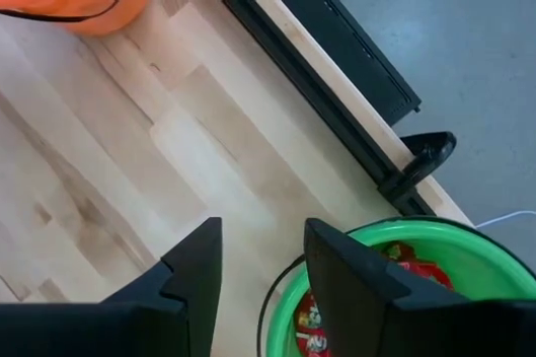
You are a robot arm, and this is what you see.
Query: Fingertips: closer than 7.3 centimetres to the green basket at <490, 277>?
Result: No
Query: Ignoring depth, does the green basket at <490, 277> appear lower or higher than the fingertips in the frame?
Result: Lower
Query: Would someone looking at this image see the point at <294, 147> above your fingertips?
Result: Yes
